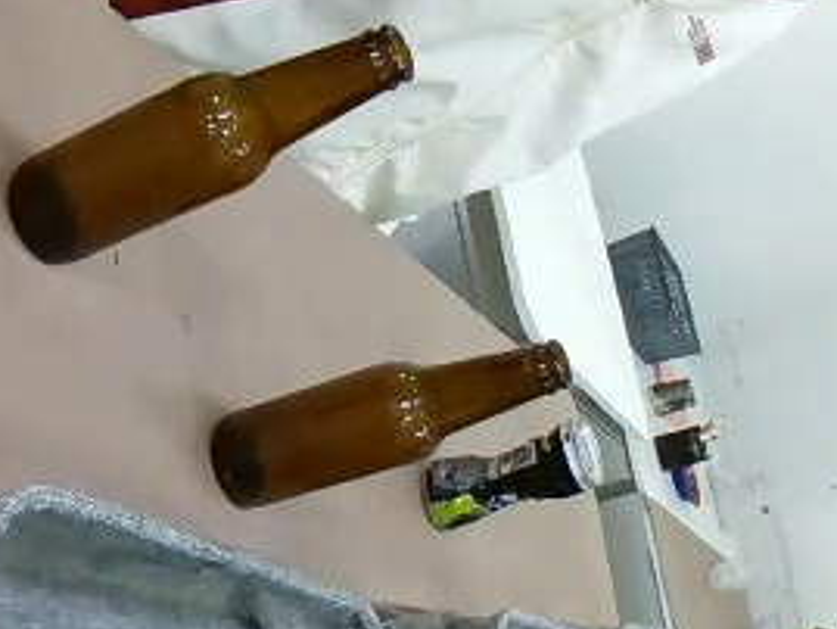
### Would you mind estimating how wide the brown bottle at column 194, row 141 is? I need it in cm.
5.1 centimeters

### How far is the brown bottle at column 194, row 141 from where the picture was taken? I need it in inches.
17.8 inches

